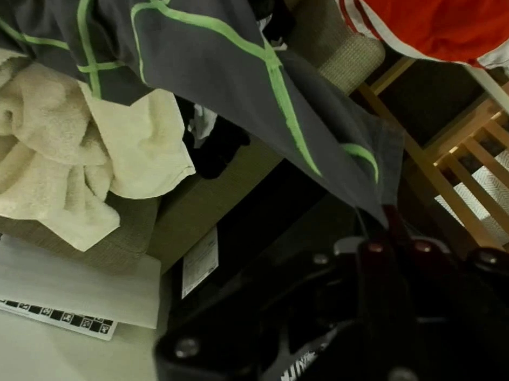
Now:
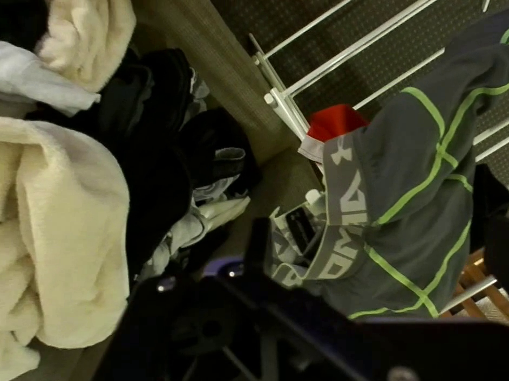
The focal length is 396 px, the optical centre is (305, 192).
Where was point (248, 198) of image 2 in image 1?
[284, 45]
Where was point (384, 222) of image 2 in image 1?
out of view
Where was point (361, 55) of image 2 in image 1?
out of view
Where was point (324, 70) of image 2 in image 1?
out of view
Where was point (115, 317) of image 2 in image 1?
[178, 158]
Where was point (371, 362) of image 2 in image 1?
on the gripper
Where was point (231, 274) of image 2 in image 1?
on the gripper
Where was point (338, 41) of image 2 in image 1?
out of view
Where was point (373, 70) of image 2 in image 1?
out of view
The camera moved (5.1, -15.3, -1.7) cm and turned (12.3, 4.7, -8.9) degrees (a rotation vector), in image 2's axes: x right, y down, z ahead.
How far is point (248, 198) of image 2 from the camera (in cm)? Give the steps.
Same point in image 1: (284, 45)
Lens distortion: small
Without the rotation = (284, 45) rotated by (-12.3, -4.7, 8.9) degrees = (269, 131)
Shift in y = 131 - 198 = -67 px
Pixels from centre = 131 - 192 = -61 px
Depth = (focal length * move down - pixels from centre * move ahead) / shift = (396 * (-15.3) - (-61) * (-1.7)) / (-67) = (-6058.8 - 103.7) / (-67) = -6162.5 / (-67) = 92.0 cm
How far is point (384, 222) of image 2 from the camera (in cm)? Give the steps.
Same point in image 1: out of view, so can't triangulate
Depth ≈ 31.8 cm
